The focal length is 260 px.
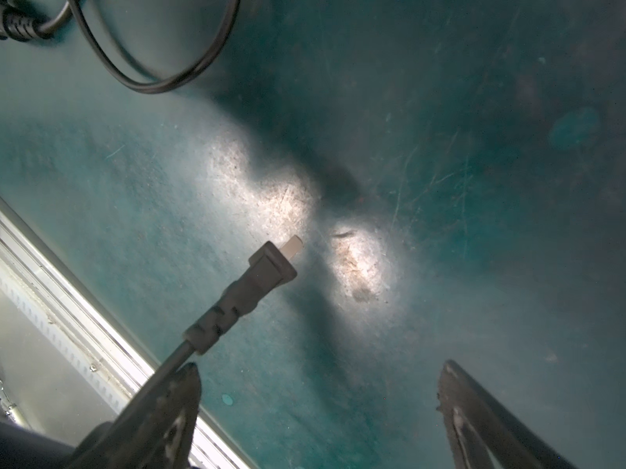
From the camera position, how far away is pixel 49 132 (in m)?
0.221

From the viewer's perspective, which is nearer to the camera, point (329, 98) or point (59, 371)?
point (329, 98)

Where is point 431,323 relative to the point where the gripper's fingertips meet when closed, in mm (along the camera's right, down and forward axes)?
(62, -5, 45)

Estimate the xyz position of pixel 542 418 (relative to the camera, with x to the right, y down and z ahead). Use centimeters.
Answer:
(11.6, 8.7, 13.4)

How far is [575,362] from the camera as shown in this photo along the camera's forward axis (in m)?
0.120

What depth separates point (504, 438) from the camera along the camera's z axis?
65 mm

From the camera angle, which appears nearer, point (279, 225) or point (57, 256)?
point (279, 225)

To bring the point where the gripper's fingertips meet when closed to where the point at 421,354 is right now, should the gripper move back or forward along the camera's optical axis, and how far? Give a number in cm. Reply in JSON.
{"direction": "forward", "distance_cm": 5.3}

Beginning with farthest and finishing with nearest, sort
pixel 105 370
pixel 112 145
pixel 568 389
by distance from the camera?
pixel 105 370 → pixel 112 145 → pixel 568 389

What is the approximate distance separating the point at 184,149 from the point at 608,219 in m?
0.213

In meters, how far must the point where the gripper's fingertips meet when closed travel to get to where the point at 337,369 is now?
0.089

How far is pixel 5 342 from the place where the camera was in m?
0.425

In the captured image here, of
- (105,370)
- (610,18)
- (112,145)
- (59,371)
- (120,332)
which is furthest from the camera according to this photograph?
(59,371)

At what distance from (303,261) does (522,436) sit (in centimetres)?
11.5

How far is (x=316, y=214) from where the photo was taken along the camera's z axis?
14.7cm

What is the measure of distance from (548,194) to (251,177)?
0.464 feet

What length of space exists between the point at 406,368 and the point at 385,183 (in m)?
0.102

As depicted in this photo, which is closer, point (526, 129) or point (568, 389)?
point (526, 129)

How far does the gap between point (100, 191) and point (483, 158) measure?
26.9cm

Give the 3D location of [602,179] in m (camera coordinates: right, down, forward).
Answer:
(0.108, -0.019, 0.097)

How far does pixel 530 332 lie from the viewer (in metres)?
0.124

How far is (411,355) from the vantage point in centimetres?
15.2

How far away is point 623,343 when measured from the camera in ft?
0.364

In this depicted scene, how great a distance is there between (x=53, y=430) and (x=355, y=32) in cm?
70.1

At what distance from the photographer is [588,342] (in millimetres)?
116

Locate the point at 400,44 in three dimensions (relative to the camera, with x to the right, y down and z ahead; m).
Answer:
(0.036, -0.074, 0.109)

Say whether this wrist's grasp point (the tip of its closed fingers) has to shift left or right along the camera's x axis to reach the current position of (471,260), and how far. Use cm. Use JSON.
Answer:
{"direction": "right", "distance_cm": 7.3}
